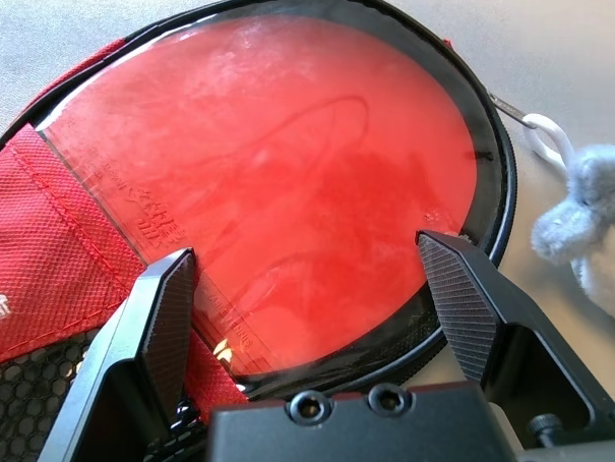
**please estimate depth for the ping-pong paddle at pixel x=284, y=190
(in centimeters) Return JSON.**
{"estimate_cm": 14.0}

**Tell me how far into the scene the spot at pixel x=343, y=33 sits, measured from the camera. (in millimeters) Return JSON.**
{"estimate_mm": 171}

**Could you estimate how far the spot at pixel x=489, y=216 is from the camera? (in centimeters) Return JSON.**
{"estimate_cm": 14.1}

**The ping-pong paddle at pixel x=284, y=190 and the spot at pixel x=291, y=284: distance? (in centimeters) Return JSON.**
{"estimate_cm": 3.4}

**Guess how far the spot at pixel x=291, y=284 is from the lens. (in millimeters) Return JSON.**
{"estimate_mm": 127}

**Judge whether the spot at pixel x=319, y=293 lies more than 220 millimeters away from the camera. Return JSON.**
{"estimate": false}

